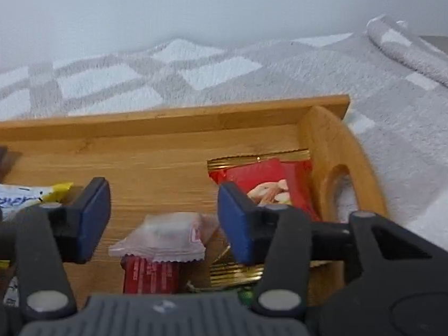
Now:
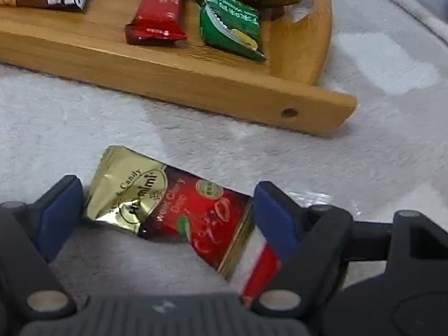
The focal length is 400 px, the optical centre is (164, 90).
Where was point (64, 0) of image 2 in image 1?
hidden
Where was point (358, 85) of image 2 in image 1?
out of view
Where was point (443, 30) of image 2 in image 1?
out of view
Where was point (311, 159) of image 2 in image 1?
out of view
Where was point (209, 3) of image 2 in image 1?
hidden
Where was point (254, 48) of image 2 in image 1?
out of view
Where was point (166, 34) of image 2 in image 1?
out of view
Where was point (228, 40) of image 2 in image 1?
out of view
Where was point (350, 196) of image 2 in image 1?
out of view
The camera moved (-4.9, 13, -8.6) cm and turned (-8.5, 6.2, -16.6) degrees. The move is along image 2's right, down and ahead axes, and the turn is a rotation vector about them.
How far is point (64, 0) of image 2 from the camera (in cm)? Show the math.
Match in image 1: hidden, so can't triangulate
Depth by eye ≈ 25.9 cm
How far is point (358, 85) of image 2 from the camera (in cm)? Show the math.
Match in image 1: out of view, so can't triangulate
Depth by eye ≈ 24.5 cm
